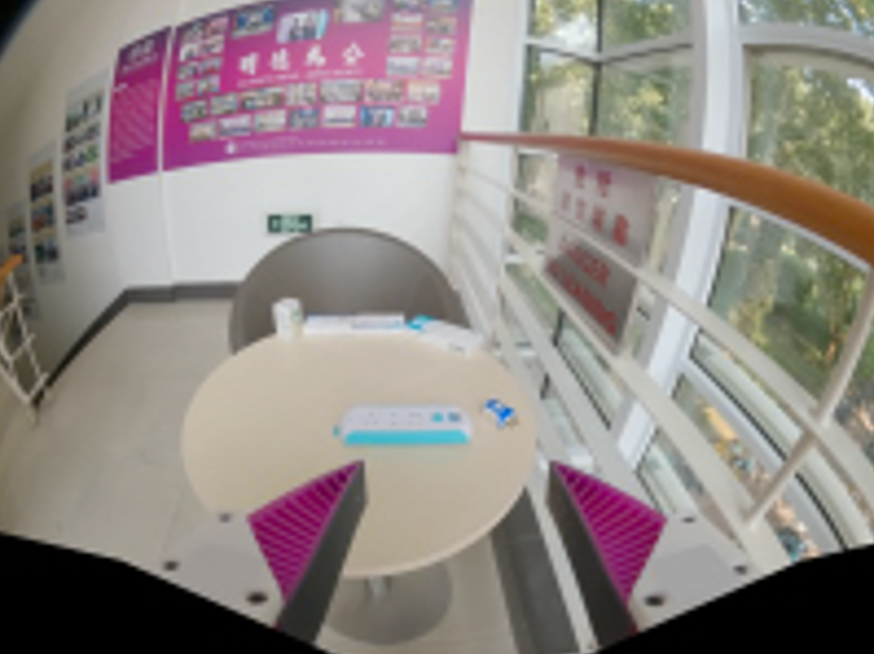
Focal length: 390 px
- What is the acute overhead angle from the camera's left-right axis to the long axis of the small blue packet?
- 8°
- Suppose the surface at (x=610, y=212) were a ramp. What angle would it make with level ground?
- 90°
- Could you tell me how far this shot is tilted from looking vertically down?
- 61°
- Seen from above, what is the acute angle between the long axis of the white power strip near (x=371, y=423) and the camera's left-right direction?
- 4°
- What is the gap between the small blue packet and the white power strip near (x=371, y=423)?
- 5.0cm
